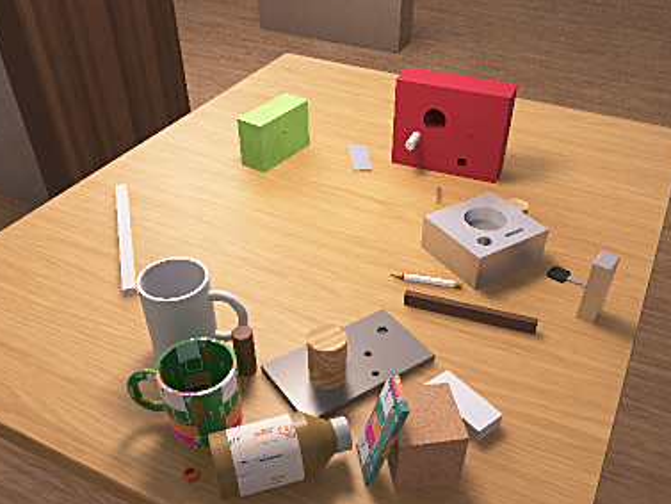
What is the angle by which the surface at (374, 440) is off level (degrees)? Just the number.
74
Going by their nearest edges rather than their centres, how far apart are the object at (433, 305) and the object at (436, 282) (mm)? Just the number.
33
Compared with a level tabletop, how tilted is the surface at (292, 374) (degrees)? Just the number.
0
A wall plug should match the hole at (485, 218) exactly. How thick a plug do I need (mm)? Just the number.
52
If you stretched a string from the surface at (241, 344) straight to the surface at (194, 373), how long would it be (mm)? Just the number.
51
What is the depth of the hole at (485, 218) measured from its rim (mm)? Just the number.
19
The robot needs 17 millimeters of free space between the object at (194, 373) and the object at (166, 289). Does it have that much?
yes
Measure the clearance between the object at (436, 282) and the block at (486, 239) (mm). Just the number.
9
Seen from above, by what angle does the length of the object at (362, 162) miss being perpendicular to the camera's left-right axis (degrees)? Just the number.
5
